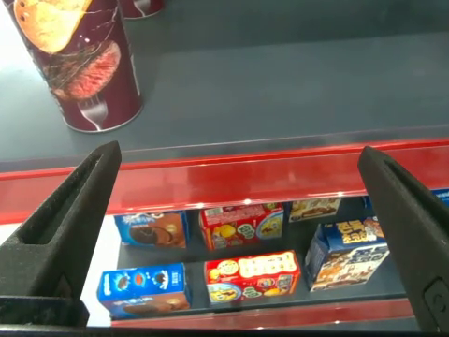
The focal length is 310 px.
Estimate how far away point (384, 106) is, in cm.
23.7
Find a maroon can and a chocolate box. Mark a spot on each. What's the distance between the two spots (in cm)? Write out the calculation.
Maroon can: at (72, 33), depth ≈ 18.0 cm
Chocolate box: at (143, 291), depth ≈ 46.7 cm
Offset in the image plane ≈ 26.7 cm
Depth offset = 46.7 − 18.0 = 28.7 cm
Straight-line distance = √(offset in the image plane² + depth offset²) = √(26.7² + 28.7²) = 39.2 cm
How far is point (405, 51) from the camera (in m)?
0.29
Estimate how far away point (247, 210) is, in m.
0.54
